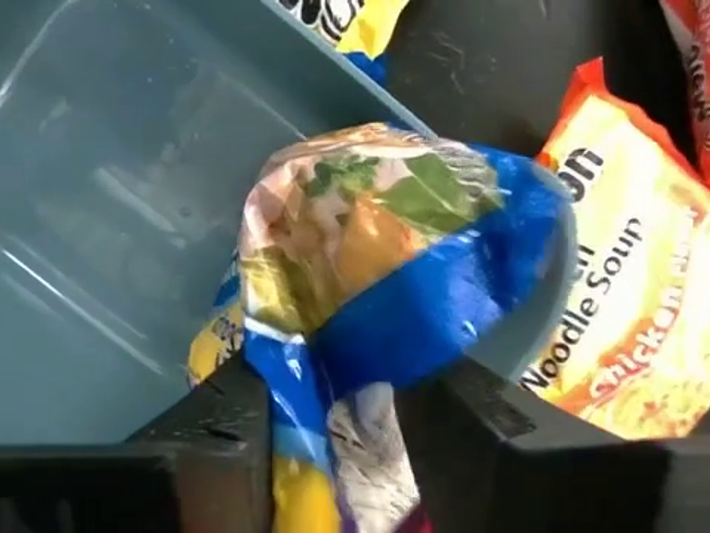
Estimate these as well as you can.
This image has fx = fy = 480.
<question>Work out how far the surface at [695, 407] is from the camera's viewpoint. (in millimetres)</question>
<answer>184 millimetres</answer>
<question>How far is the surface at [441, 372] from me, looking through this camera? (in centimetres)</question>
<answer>8.0 centimetres</answer>
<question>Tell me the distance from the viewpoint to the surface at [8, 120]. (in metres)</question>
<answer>0.173 metres</answer>
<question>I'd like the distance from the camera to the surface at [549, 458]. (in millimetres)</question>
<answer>53 millimetres</answer>
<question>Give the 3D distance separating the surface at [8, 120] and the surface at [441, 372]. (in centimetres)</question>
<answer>19.1 centimetres</answer>
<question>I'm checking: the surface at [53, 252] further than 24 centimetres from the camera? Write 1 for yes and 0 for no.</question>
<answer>0</answer>
